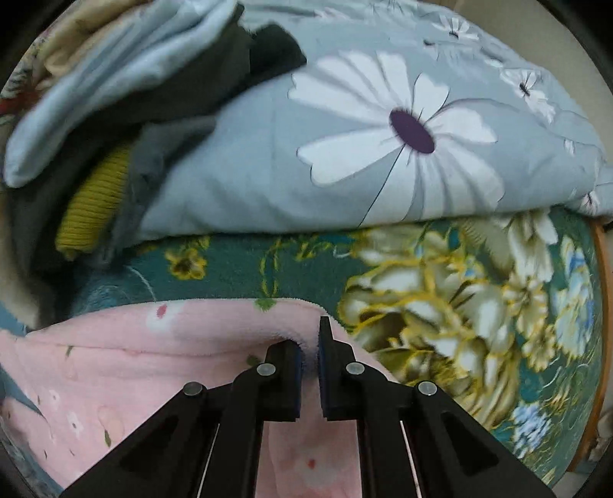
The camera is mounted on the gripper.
What is the direct line distance between the teal floral bedspread at pixel (237, 267) and the surface at (307, 141)? (in m) Digits only. -> 0.108
For this image, determine the depth of the teal floral bedspread at pixel (237, 267). (in m) Digits only. -> 0.177
please estimate depth for the surface at (432, 371)
(in m) Digits only. -> 0.148
Under 0.4 m from the camera, the surface at (267, 290)? -> Yes.
